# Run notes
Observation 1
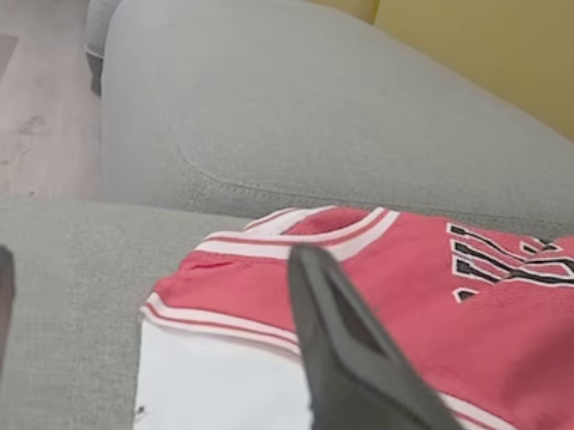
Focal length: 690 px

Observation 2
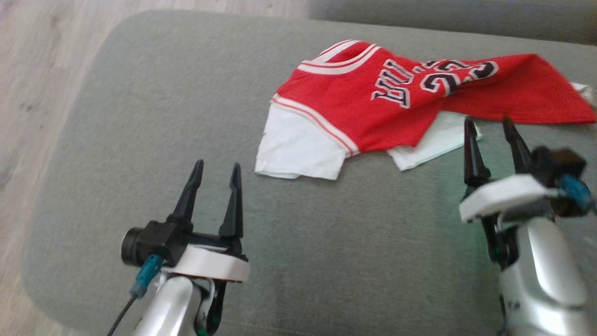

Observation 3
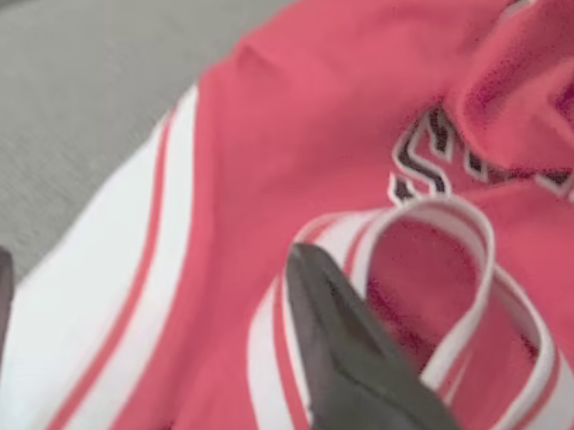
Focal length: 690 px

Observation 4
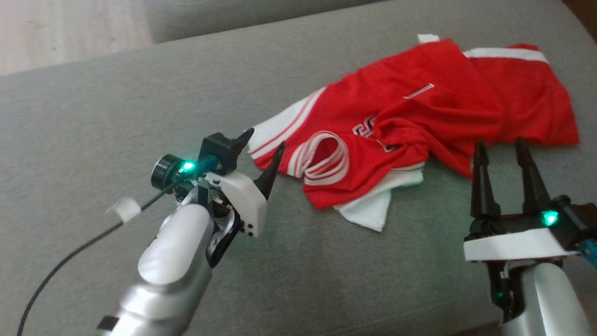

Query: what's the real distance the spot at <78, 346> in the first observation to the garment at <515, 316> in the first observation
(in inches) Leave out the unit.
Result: 7.3
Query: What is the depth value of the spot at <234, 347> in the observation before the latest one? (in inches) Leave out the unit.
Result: 7.1
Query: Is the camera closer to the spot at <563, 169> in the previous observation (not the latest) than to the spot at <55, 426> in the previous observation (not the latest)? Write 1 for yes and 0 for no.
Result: 0
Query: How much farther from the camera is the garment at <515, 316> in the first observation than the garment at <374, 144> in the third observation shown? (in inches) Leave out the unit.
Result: 2.9
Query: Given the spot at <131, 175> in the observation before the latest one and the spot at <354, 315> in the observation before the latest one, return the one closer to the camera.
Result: spot at <354, 315> in the observation before the latest one
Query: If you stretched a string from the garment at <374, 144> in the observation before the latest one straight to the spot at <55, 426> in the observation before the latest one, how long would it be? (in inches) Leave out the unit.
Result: 5.5
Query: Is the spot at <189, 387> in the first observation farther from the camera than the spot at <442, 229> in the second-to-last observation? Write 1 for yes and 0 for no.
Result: 1
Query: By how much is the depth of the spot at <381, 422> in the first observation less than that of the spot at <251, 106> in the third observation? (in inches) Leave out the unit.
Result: 6.1
